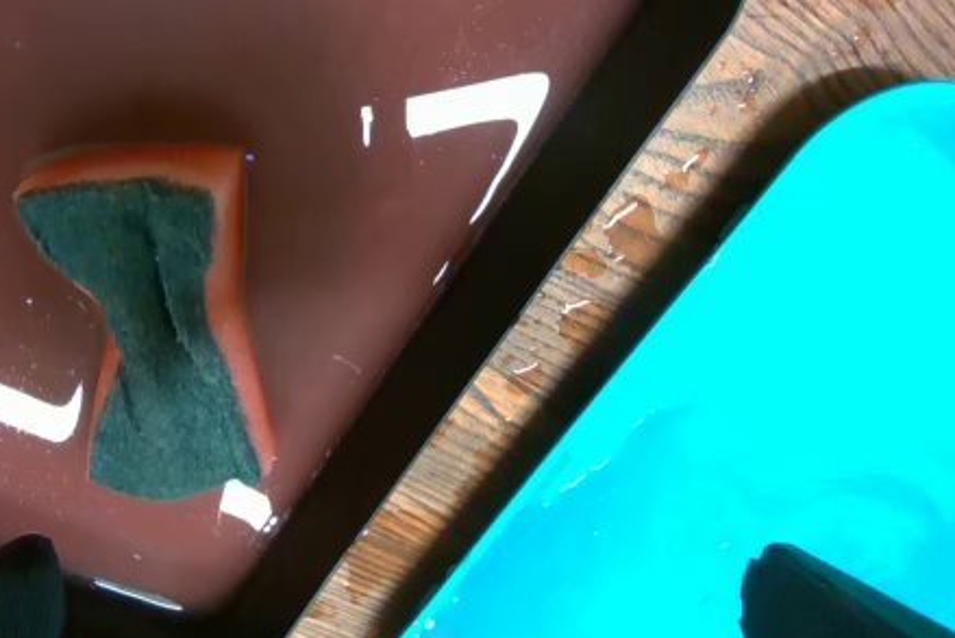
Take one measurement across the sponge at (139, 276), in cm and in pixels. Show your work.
True size: about 9.3 cm
Edge pixels: (126, 148), (163, 497)
Size in the image = sqrt((163 - 126)^2 + (497 - 148)^2) = 351 px
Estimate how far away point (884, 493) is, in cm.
28.1
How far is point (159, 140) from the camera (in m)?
0.183
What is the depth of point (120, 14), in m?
0.170
